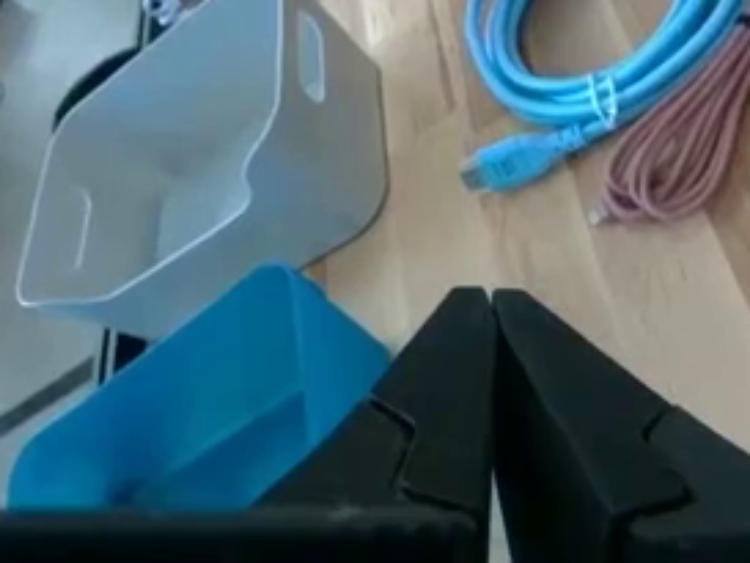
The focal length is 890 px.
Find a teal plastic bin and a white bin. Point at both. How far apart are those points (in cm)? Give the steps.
Teal plastic bin: pixel (210, 416), depth ≈ 41.6 cm
White bin: pixel (210, 179), depth ≈ 54.4 cm
Offset across the image ≈ 11.6 cm
Depth offset = 54.4 - 41.6 = 12.8 cm
Straight-line distance = √(offset across the image² + depth offset²) = √(11.6² + 12.8²) = 17.3 cm
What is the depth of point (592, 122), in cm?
35.8
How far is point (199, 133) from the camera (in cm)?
54.4
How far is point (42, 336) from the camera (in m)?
2.47
